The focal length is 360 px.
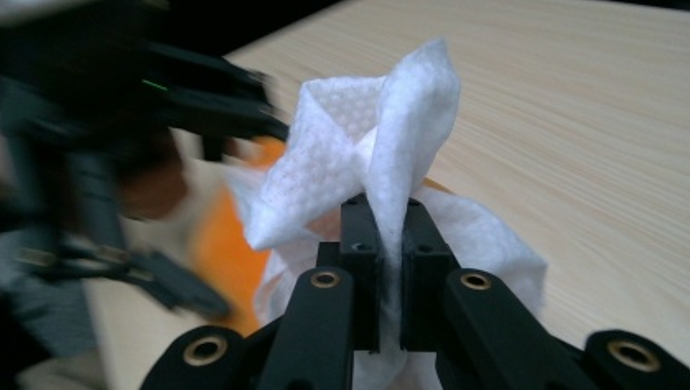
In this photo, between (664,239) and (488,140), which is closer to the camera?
(664,239)

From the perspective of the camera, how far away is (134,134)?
154 millimetres

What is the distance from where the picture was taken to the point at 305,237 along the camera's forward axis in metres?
0.101

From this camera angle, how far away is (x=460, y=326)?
0.060 metres

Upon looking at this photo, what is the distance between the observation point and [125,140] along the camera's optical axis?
152mm

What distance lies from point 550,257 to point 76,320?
125.4 centimetres

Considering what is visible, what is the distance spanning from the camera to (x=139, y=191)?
0.183m

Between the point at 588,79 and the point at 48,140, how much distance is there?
0.391 m

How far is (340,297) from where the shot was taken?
0.062 meters

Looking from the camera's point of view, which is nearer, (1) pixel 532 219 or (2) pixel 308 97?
(2) pixel 308 97

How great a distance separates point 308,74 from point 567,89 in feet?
0.876

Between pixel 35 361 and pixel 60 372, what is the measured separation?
0.213 feet

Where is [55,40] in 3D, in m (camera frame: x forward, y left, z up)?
(0.109, 0.089, 0.047)

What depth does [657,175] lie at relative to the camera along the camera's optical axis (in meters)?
0.237

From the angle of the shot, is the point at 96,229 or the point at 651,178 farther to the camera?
the point at 651,178

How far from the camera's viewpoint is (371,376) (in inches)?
3.29

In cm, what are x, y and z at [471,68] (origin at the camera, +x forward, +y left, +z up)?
(37.1, -13.1, 13.2)

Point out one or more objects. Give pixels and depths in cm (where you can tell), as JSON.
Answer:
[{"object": "toy", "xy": [234, 252]}, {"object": "wipe", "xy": [366, 155], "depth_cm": 9.6}]
